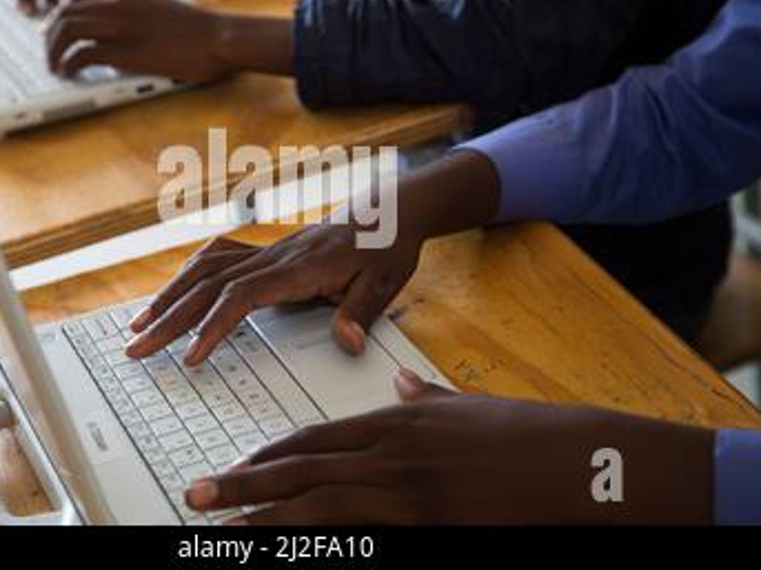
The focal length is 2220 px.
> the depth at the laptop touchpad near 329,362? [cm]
93.8 cm.
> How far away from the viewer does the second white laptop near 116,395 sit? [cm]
It's 93.0 cm away.
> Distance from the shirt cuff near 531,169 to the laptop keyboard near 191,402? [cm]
It's about 23.4 cm.
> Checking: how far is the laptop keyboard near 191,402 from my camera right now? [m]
Roughly 0.919 m.
